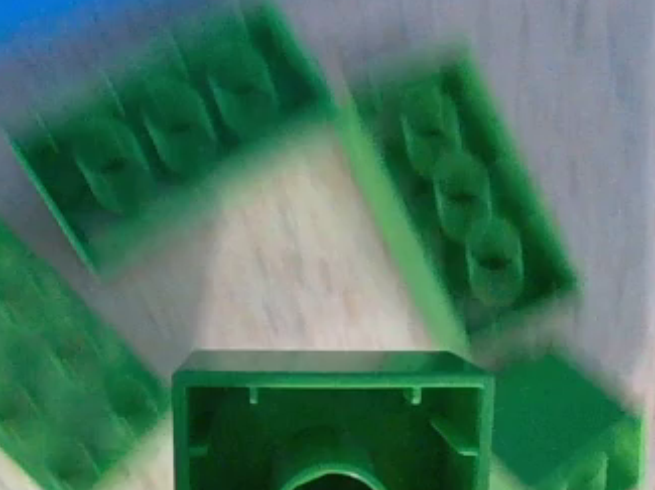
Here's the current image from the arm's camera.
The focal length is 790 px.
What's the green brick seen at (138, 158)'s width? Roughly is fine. To grasp the green brick seen at (138, 158), the gripper must open about 3 cm.
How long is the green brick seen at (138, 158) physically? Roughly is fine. In the real world, the longest dimension of the green brick seen at (138, 158) is about 6 cm.
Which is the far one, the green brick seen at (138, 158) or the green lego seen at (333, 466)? Comparing how far the green brick seen at (138, 158) and the green lego seen at (333, 466) are from the camera, the farther is the green brick.
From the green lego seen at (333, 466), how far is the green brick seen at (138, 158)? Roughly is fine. A straight line from the green lego seen at (333, 466) to the green brick seen at (138, 158) would be 10 cm long.
